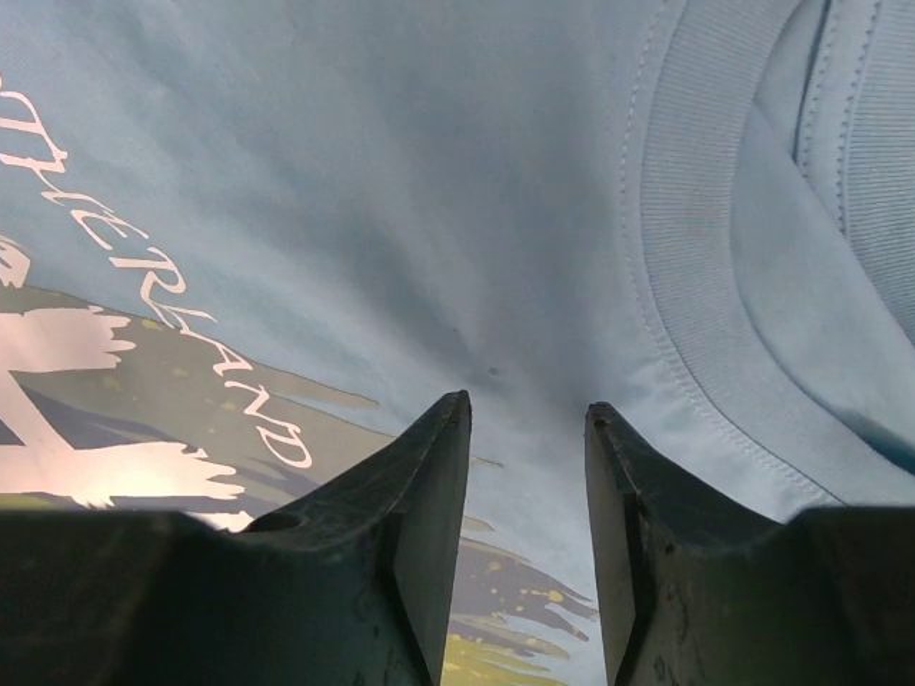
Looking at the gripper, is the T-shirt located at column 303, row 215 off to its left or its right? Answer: left
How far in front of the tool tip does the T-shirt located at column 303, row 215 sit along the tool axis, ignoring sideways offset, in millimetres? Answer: 34
